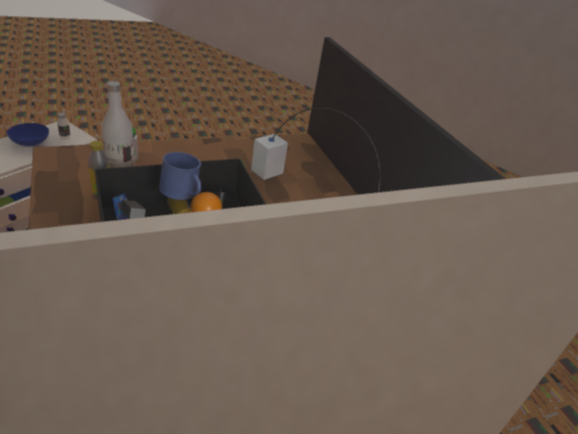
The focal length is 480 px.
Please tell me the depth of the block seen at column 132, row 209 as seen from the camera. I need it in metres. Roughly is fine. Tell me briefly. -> The distance from the camera to the block seen at column 132, row 209 is 1.08 meters.
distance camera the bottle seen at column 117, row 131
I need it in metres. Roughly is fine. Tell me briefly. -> The range from the camera to the bottle seen at column 117, row 131 is 1.23 meters.
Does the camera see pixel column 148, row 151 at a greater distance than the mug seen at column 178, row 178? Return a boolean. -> true
